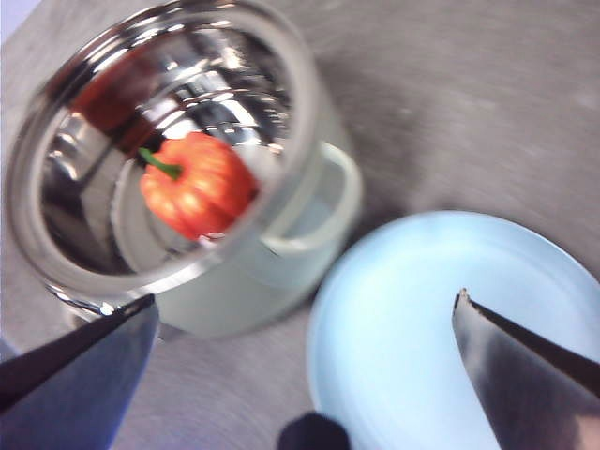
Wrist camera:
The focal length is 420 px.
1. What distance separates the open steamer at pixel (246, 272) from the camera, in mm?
The camera is 252 millimetres from the open steamer at pixel (246, 272).
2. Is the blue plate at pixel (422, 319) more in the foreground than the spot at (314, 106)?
no
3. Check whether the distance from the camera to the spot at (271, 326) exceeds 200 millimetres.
yes
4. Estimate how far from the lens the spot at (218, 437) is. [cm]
Looks like 32.5 centimetres.
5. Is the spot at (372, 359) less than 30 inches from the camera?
yes
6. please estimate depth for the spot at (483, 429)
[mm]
Maybe 272 millimetres.
